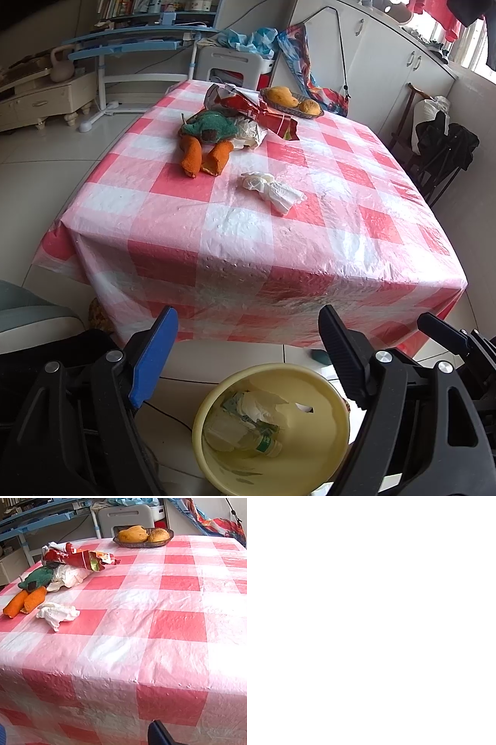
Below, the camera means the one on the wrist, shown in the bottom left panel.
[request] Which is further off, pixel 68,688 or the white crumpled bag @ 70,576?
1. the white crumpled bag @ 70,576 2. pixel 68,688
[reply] 1
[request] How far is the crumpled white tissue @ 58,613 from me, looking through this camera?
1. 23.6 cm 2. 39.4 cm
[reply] 1
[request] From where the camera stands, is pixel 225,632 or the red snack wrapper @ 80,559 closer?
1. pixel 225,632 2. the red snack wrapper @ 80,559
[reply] 1
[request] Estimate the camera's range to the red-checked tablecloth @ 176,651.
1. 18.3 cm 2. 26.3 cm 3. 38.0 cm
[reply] 1
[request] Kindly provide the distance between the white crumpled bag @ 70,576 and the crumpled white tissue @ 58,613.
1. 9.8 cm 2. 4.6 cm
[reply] 1
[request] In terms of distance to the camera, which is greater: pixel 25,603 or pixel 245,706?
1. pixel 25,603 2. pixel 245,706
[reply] 1
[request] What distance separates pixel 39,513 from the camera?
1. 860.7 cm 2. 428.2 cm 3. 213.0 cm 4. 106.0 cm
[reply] 4
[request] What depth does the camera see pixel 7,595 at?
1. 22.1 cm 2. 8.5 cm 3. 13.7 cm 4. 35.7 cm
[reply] 4
